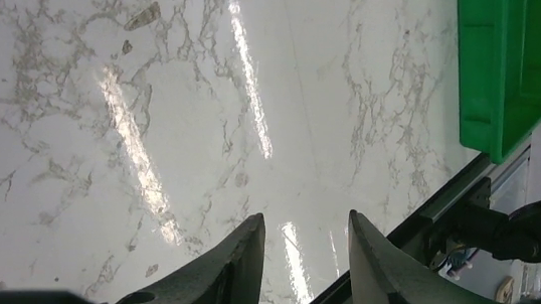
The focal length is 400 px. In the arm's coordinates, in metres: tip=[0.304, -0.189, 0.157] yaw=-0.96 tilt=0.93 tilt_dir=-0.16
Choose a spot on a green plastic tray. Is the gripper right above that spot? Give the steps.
Green plastic tray: pixel (504, 39)
Going straight down, the gripper lands at: (148, 155)
Error right in the image ~ 0.401 m
Error up in the image ~ 0.082 m
Image right, in the arm's axes = (cos(yaw), sin(yaw)) = (cos(-0.96), sin(-0.96)) = (0.574, -0.819)
Image up, in the arm's axes = (-sin(yaw), cos(yaw)) = (0.819, 0.574)
Move = error right * image right + error up * image up = 0.401 * (0.574, -0.819) + 0.082 * (0.819, 0.574) = (0.297, -0.281) m
New position = tip + move = (0.304, -0.189) + (0.297, -0.281) = (0.601, -0.470) m
Length of the move = sqrt(0.297**2 + (-0.281)**2) = 0.409 m
Lined up (within 0.02 m)? 0.409 >= 0.02, so no
